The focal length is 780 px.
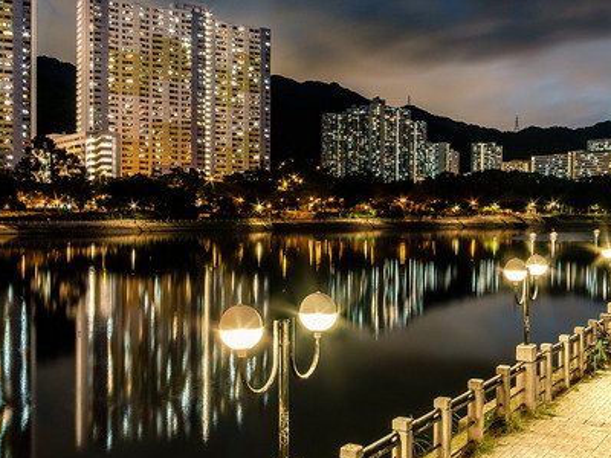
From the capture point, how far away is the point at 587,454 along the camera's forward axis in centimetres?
1233

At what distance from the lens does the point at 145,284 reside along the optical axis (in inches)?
2278

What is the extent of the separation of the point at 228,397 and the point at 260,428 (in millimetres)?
3581

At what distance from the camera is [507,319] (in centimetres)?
4283

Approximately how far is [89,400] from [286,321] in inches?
774

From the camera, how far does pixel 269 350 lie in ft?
114

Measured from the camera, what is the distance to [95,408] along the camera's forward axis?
2537 cm

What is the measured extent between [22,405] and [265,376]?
8.37 meters

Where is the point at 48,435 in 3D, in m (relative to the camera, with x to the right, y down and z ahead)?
(-7.07, 5.75, 22.37)

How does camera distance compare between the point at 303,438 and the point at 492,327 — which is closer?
the point at 303,438

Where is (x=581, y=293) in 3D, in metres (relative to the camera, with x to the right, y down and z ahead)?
(19.18, 4.53, 52.92)

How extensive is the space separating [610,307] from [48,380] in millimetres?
19945

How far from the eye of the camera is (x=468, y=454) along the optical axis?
1247 centimetres

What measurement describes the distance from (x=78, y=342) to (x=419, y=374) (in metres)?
16.4

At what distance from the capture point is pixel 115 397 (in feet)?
87.7

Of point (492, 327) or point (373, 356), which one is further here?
point (492, 327)

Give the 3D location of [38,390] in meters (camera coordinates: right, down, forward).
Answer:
(-9.13, 5.58, 27.90)

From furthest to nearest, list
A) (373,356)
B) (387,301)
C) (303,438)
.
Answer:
(387,301)
(373,356)
(303,438)

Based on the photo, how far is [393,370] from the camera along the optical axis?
30.2 metres

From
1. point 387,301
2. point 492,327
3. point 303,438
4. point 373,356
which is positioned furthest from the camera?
point 387,301

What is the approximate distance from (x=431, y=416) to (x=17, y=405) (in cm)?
1835

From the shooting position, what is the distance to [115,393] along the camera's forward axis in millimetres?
27384
